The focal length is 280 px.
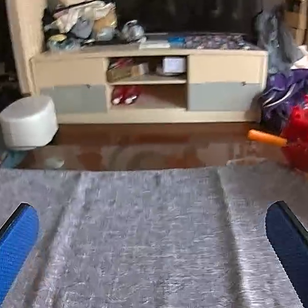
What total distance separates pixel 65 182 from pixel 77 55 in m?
1.240

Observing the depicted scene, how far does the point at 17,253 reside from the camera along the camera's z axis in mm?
95

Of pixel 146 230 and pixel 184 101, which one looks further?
pixel 184 101

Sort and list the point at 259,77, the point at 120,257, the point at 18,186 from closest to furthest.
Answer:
1. the point at 120,257
2. the point at 18,186
3. the point at 259,77

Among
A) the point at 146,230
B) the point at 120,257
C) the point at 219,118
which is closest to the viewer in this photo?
the point at 120,257

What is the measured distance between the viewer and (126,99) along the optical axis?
183.5 cm

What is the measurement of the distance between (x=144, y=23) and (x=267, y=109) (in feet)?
3.358

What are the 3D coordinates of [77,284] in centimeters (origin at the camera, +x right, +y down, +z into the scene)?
(-11.3, 20.0, 38.5)

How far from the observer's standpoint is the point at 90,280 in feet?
1.289

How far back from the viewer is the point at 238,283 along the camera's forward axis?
14.77 inches

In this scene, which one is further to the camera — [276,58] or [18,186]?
[276,58]

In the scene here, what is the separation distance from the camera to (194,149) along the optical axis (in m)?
1.531

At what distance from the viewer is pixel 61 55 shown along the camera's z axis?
1.622 meters

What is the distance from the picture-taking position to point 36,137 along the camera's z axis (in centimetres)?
144.2

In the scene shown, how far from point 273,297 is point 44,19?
6.814ft

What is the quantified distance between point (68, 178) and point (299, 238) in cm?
59.6

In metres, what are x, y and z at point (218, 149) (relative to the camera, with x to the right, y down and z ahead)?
(0.351, -0.020, 1.521)

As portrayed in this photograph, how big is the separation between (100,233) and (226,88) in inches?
55.36

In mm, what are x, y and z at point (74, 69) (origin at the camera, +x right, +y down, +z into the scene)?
(-496, -524, 1656)

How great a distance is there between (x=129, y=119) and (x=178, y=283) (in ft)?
4.914

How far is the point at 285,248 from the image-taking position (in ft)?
0.307

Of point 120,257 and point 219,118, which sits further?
point 219,118

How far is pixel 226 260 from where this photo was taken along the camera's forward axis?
0.417 m
